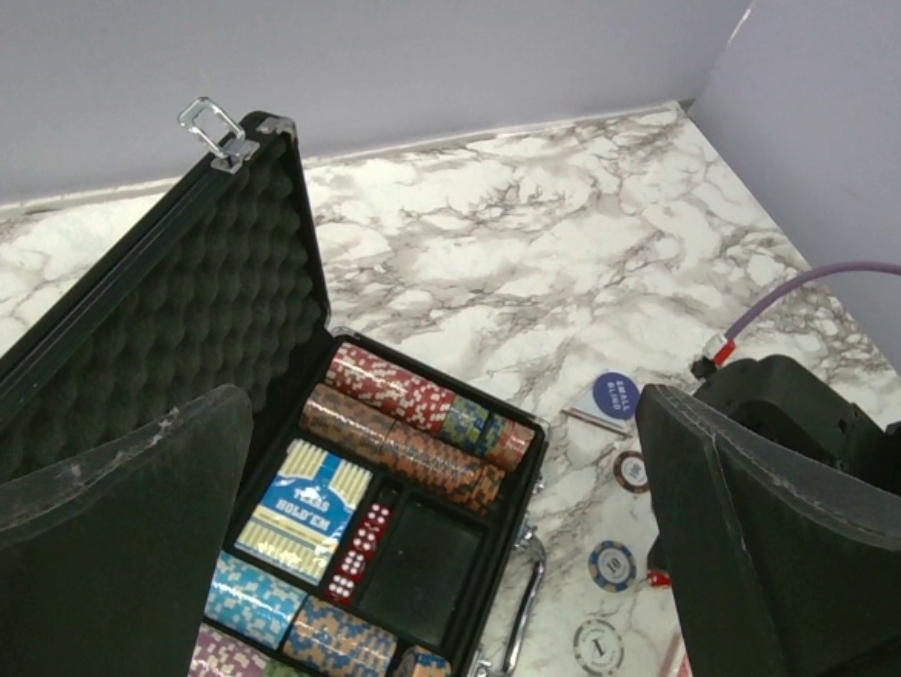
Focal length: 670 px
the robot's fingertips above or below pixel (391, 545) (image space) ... above
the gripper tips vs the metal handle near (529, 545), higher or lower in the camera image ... higher
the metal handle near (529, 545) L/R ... right
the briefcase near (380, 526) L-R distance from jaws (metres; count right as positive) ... -0.066
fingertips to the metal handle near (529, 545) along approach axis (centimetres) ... 12.3
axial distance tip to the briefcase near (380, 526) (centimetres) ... 11.7
